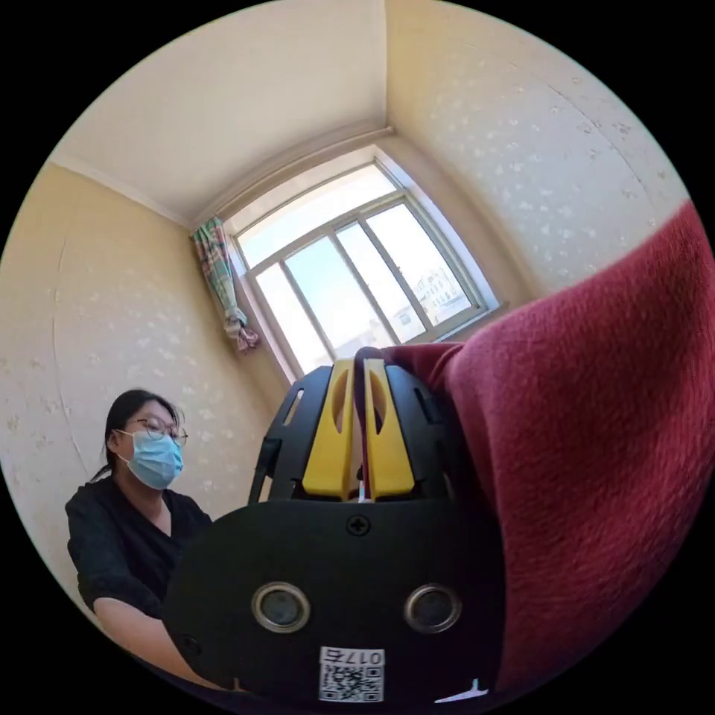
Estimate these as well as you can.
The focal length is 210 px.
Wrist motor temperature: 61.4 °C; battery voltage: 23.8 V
What distance separates the curtain seen at (223, 275) from the spot at (344, 234)?
Answer:
Roughly 1.16 metres.
How far away from the viewer does the spot at (251, 369) sit?
Answer:
1.71 metres, roughly.
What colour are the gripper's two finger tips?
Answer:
Yellow
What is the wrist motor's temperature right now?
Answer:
The wrist motor temperature is 61.4 °C.
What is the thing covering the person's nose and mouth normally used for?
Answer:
Filtering breath and limiting germ spread
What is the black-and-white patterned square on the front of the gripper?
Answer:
It is a QR code on a label.
I want to know how far the spot at (344, 234) is from the camera.
Answer:
Looks like 1.77 metres.
what is distance of the curtain seen at (223, 275) to the camera
Answer:
Its depth is about 1.48 metres.
